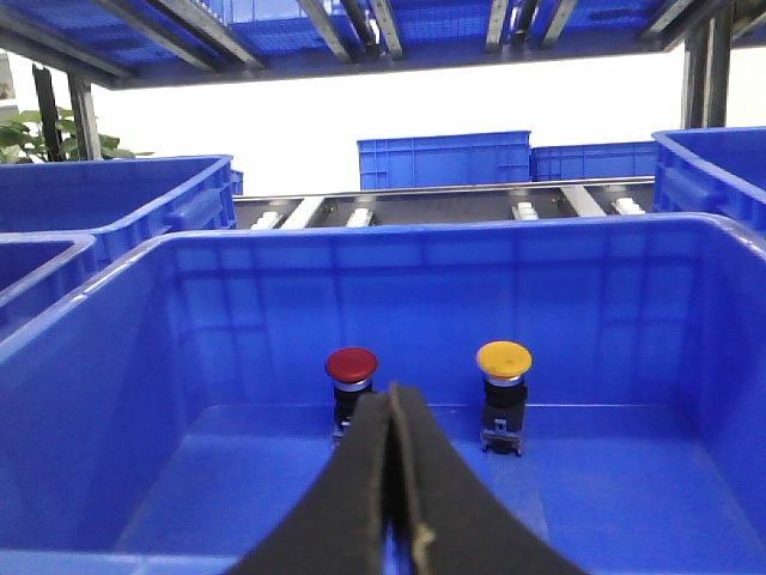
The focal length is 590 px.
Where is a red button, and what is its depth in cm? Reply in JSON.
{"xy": [352, 364], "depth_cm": 43.0}
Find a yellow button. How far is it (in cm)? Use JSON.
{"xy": [504, 359], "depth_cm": 41.7}
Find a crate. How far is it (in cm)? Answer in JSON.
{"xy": [472, 158], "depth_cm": 149.2}
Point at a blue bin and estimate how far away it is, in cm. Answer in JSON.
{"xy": [165, 398], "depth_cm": 45.8}
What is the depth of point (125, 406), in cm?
40.2
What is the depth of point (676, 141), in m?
0.713
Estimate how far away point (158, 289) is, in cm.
45.3
